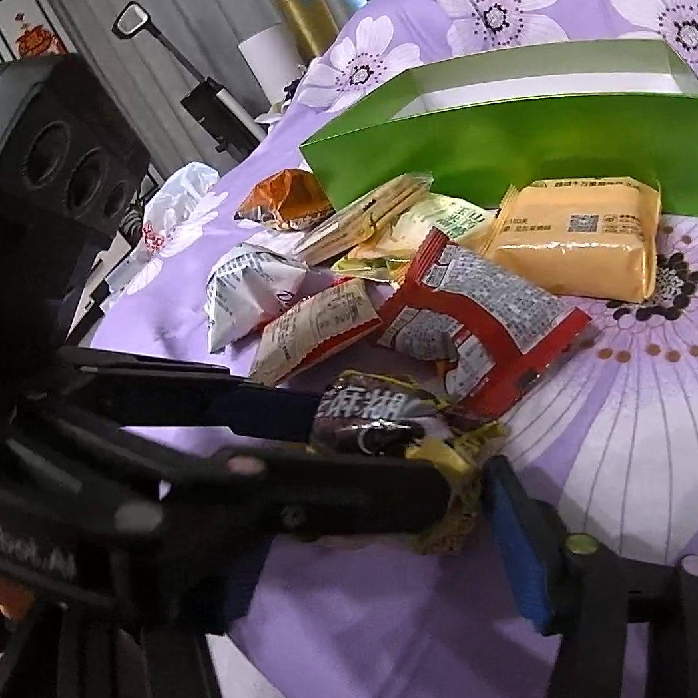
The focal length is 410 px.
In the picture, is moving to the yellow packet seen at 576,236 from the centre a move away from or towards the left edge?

away from

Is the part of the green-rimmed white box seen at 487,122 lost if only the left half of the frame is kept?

yes

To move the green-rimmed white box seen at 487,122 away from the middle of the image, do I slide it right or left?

right

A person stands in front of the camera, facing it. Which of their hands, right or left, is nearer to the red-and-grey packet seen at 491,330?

left

